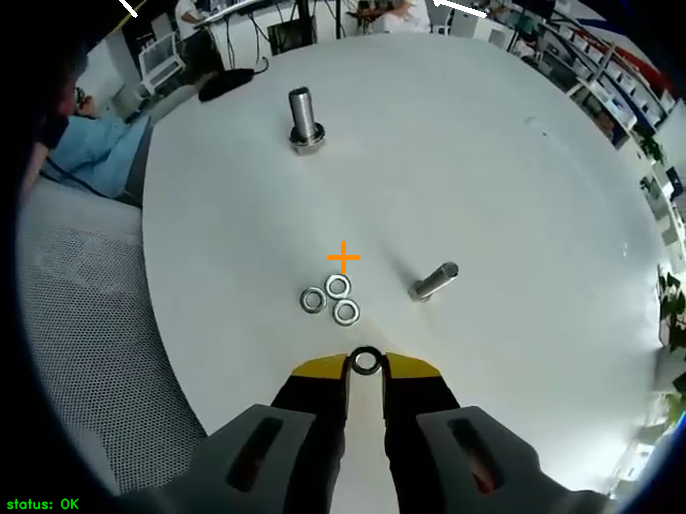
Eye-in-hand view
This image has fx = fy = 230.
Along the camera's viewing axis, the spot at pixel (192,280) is 16.9 cm out.
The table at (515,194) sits 20.5 cm from the camera.
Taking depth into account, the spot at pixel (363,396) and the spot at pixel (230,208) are 20.5 cm apart.
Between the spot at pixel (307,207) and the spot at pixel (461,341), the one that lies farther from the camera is the spot at pixel (307,207).
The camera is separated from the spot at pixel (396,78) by 27.8 cm.
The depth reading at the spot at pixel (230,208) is 19.3 cm.
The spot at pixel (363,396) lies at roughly 14.4 cm from the camera.
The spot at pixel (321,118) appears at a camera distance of 23.5 cm.
